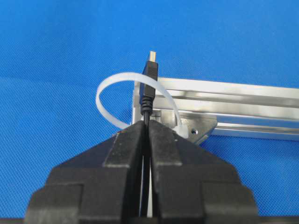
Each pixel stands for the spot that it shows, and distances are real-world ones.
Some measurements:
[INFO] est. distance the point at <87, 210> to the point at <249, 152>: 0.17m
[INFO] distance between the point at <44, 111> and the point at <297, 126>: 0.18m
[INFO] distance camera to the point at <44, 111>: 0.22m
